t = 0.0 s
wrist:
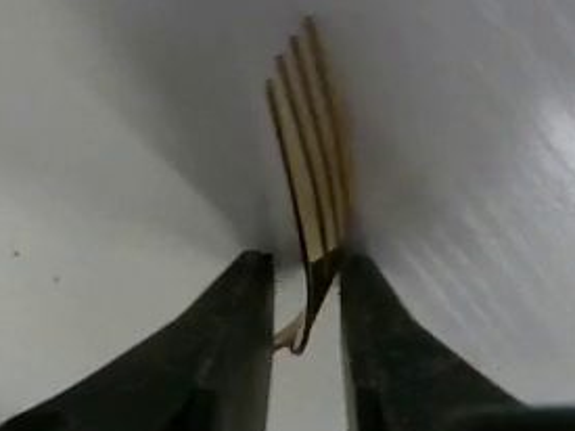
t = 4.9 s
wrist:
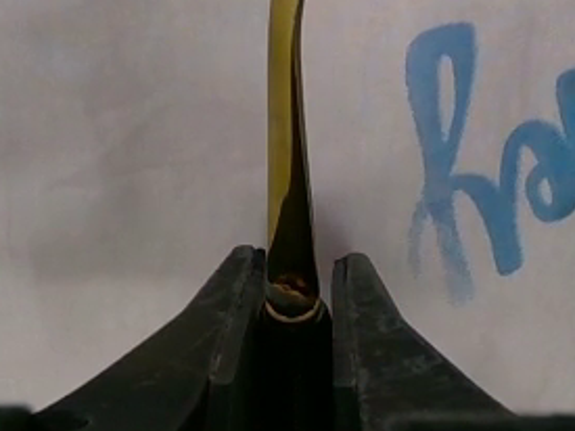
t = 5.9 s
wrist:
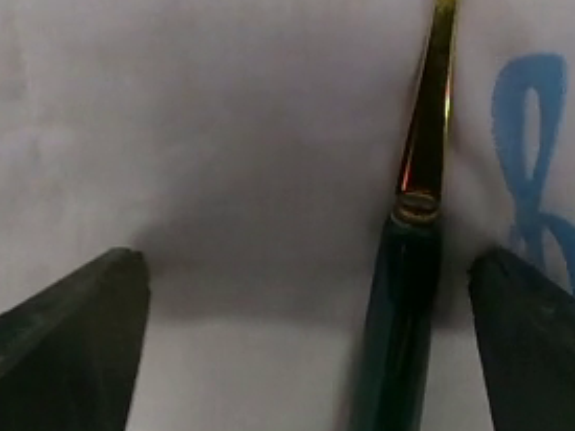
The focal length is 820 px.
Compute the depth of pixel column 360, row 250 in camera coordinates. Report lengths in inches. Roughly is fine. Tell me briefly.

That's 6 inches.

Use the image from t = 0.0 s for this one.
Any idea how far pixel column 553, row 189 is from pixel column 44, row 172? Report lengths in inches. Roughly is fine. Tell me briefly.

Looks like 3 inches.

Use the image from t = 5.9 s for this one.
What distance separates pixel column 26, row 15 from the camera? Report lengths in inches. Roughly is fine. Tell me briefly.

Depth: 6 inches.

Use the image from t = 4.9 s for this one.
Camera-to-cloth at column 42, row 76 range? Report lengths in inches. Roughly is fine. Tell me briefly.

I'd say 6 inches.

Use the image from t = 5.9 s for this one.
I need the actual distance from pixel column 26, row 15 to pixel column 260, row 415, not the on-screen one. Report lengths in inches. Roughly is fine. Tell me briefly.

About 3 inches.

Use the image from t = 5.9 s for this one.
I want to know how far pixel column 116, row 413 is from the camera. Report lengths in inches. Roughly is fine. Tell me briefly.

Looks like 5 inches.

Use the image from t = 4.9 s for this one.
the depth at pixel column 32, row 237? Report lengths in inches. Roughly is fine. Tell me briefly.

Depth: 7 inches.

